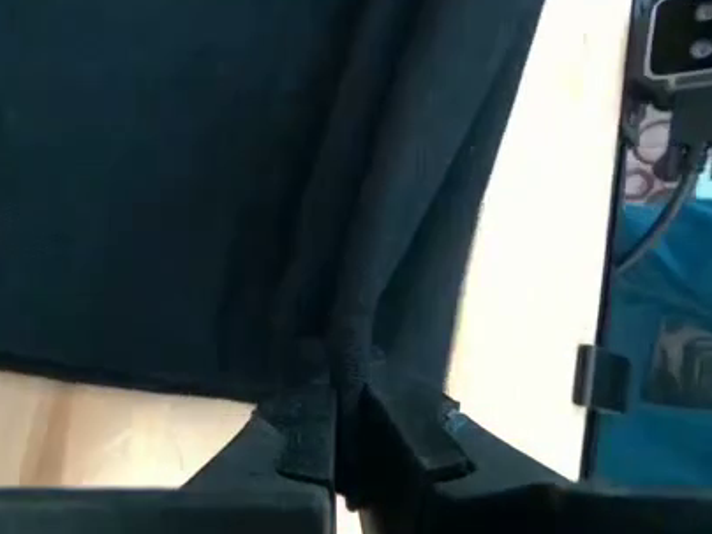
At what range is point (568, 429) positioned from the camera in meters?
0.27

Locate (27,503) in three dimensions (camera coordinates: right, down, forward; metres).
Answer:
(-0.020, 0.015, 0.032)

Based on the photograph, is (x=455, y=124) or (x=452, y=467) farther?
(x=455, y=124)

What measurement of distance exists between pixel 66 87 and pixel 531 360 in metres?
0.20

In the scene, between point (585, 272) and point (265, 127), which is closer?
point (265, 127)

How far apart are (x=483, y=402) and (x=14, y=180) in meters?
0.17

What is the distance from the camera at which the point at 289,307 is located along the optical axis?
12.7 cm

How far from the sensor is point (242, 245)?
122 millimetres

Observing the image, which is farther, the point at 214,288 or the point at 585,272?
the point at 585,272

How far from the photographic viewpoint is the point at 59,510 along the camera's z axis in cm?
3.3

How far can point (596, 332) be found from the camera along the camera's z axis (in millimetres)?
289

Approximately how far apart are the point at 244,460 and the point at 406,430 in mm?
20

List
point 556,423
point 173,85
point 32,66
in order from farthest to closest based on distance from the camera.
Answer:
point 556,423
point 173,85
point 32,66

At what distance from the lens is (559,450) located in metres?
0.26

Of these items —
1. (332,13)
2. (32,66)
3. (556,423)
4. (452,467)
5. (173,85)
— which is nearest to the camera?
(452,467)

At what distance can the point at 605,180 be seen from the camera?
0.29 m

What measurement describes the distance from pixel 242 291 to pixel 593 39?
0.773 ft

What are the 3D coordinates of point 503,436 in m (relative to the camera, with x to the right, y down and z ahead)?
(0.055, 0.064, 0.224)

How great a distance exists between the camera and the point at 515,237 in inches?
9.03

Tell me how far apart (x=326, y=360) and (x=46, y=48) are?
7.2 centimetres

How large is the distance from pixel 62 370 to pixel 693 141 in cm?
29.6

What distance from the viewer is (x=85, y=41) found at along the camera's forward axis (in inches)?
3.87

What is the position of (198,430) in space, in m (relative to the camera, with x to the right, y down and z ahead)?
(-0.034, 0.035, 0.119)
